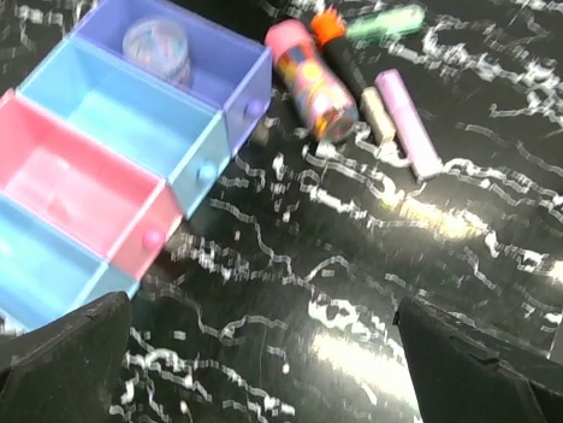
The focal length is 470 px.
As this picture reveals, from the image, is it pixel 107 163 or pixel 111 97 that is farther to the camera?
pixel 111 97

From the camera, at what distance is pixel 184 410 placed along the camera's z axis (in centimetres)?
37.3

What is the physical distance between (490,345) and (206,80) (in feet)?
1.442

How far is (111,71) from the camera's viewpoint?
43.4 centimetres

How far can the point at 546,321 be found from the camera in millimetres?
405

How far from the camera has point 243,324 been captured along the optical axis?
40.1 centimetres

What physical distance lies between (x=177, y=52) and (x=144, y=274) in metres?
0.208

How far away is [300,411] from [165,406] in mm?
111

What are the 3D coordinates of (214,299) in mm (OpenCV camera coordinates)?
(-59, 78, 409)

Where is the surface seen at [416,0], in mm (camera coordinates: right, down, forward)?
(150, -233, 538)

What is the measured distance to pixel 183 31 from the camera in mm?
452

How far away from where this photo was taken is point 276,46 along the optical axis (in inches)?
18.56

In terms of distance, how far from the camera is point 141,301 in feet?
1.336

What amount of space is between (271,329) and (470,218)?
0.212 m

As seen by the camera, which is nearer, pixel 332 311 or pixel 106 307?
pixel 106 307

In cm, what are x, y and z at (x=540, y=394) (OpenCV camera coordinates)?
(4.3, 3.0, 7.6)

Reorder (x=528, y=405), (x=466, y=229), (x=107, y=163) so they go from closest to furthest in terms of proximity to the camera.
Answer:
(x=528, y=405)
(x=107, y=163)
(x=466, y=229)

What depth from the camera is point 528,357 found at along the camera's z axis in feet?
0.318

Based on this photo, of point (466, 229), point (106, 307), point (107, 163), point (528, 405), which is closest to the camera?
point (528, 405)

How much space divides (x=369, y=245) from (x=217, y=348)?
165 mm

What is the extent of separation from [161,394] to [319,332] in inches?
5.61

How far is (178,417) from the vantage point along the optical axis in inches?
14.61
